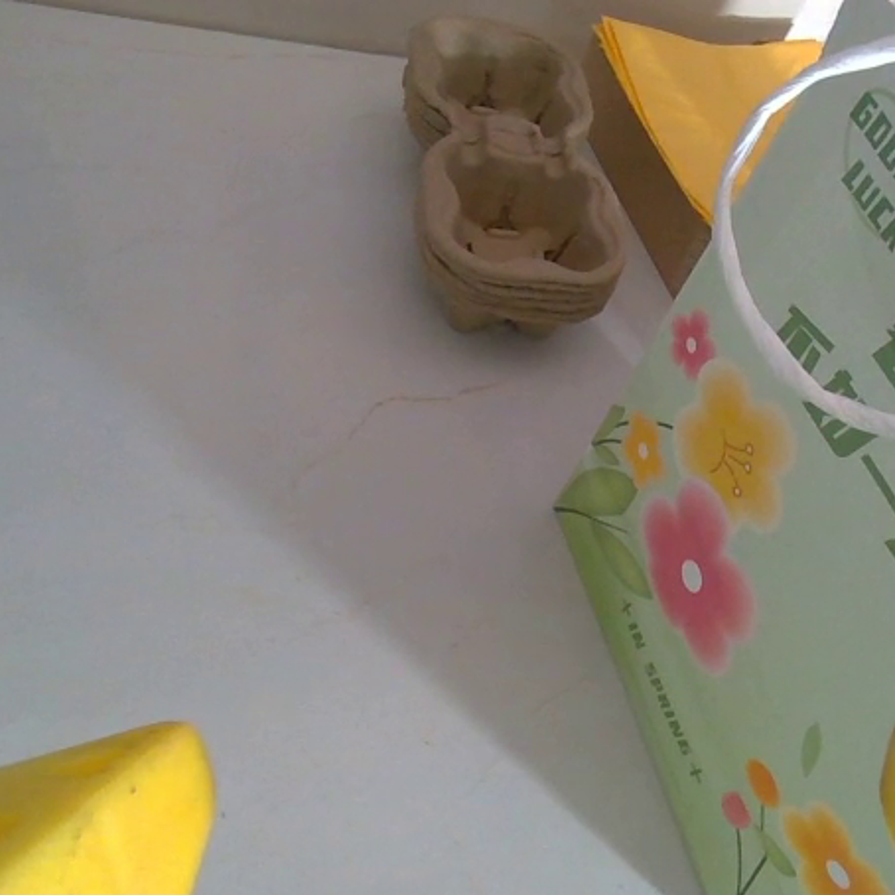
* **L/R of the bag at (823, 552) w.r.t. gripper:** Right.
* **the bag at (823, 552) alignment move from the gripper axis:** Right 8 centimetres, then down 4 centimetres.
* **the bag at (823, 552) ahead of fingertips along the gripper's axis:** 12 centimetres.
